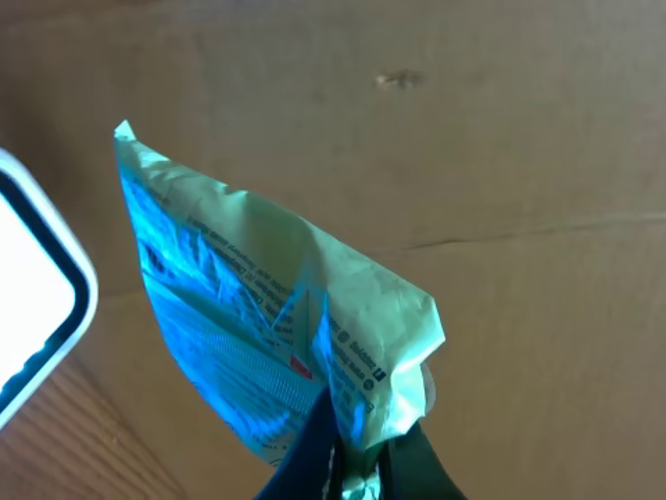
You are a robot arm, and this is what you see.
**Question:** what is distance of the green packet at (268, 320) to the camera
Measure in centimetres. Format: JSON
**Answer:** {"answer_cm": 10.5}

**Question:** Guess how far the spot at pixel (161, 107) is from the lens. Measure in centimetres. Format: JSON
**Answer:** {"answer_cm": 22.3}

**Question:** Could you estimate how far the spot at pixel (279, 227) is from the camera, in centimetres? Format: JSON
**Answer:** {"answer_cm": 10.8}

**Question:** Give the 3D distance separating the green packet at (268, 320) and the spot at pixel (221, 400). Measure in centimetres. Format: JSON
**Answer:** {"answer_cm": 4.8}

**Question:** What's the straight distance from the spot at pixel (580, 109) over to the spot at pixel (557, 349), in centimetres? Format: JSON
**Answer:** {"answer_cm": 18.6}

